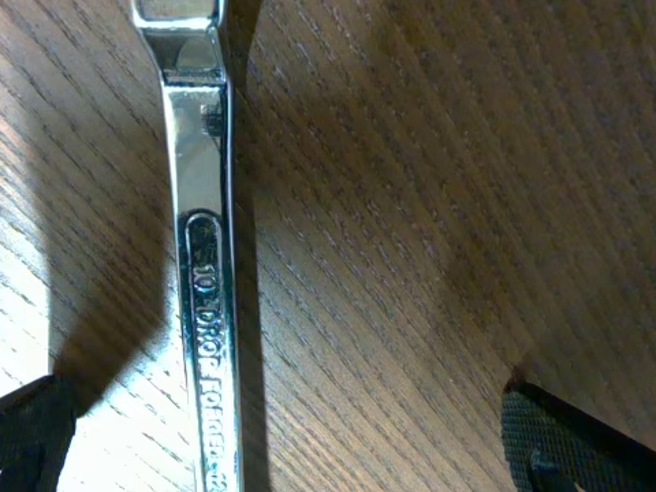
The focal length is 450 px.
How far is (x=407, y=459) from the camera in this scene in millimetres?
106

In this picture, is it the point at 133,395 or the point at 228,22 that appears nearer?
the point at 228,22

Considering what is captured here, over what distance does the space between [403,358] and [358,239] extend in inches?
1.14

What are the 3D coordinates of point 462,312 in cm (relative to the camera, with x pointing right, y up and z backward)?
(2.7, -1.3, -9.1)

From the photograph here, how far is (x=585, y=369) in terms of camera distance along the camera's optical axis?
9.9cm

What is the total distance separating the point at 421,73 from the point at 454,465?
0.089m

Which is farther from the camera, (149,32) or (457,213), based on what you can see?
(457,213)

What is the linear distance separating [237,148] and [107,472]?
84 millimetres

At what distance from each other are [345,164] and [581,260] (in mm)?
50

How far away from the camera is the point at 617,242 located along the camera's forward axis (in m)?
0.087

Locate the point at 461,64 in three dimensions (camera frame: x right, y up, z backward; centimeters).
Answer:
(2.1, 2.9, -7.3)

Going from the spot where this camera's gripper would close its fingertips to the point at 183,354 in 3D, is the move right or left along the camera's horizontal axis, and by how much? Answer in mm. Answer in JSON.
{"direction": "left", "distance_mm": 21}

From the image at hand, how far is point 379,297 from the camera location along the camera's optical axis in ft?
0.290

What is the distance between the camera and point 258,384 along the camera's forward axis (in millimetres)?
95

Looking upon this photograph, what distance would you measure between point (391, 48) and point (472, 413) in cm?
7.8

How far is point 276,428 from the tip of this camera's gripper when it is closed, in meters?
0.010

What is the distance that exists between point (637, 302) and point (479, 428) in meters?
0.042

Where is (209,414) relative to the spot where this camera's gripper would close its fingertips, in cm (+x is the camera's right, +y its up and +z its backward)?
(-1.5, 0.0, 0.8)

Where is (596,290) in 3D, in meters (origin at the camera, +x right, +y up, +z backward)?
(0.053, -0.009, -0.091)

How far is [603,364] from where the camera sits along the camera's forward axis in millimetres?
99

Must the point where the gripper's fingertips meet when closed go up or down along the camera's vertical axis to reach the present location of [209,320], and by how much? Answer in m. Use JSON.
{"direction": "up", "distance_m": 0.020}

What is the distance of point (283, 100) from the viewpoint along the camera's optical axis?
0.073 meters

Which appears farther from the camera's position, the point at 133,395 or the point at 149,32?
the point at 133,395

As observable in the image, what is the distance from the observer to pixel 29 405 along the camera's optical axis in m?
0.075

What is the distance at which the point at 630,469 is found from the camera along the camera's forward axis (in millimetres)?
64
